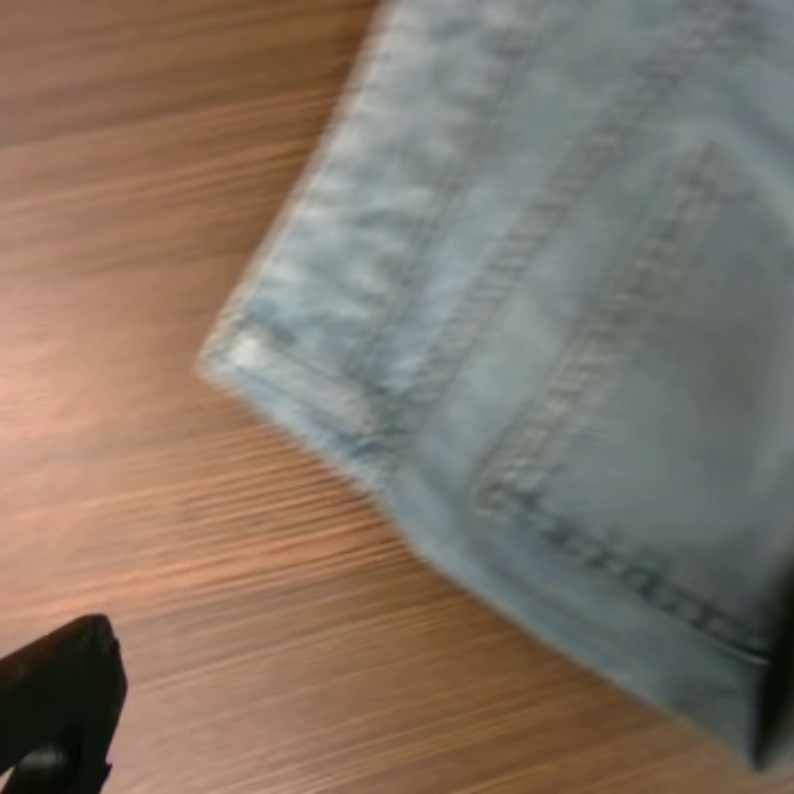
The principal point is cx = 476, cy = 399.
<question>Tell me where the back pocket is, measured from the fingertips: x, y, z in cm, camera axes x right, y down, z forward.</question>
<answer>(6.6, -1.2, 14.7)</answer>
